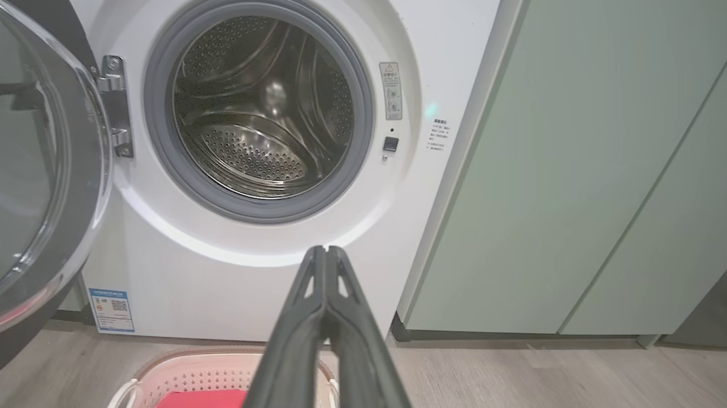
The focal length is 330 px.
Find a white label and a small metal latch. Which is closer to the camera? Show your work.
White label: pixel (391, 83), depth ≈ 47.1 cm
Small metal latch: pixel (110, 81), depth ≈ 42.2 cm
Depths: 42.2 < 47.1
Answer: small metal latch
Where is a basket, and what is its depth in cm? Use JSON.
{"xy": [216, 368], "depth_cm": 52.6}
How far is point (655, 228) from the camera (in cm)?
67.5
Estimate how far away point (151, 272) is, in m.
0.583
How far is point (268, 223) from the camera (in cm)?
57.9
